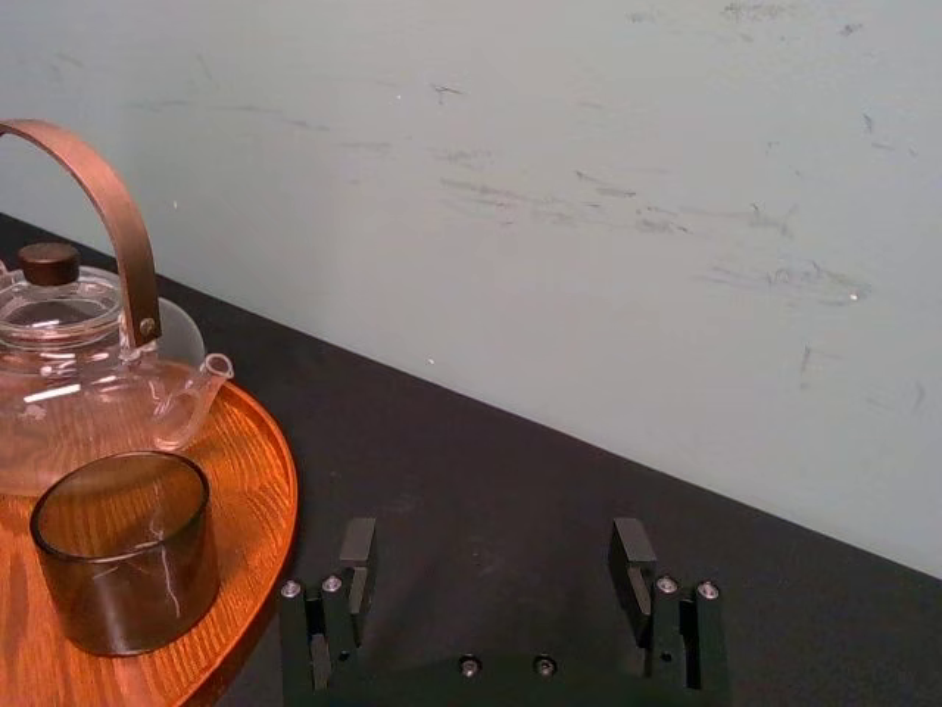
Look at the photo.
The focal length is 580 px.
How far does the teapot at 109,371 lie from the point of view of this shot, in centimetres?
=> Approximately 29.8 cm.
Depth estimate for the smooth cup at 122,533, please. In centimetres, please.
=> 28.3 cm, roughly.
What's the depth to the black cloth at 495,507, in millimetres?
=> Approximately 359 mm.
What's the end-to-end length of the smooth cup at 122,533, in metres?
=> I make the smooth cup at 122,533 about 0.085 m.
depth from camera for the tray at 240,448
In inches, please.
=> 14.4 in.
